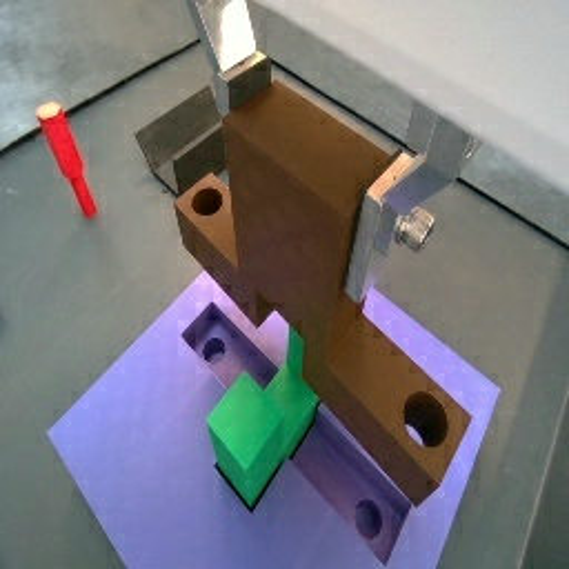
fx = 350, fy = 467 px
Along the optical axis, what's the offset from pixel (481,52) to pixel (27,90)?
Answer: ~41.4 centimetres
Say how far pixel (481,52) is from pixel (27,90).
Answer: ~58.5 centimetres
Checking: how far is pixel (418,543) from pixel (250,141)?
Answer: ~19.9 centimetres
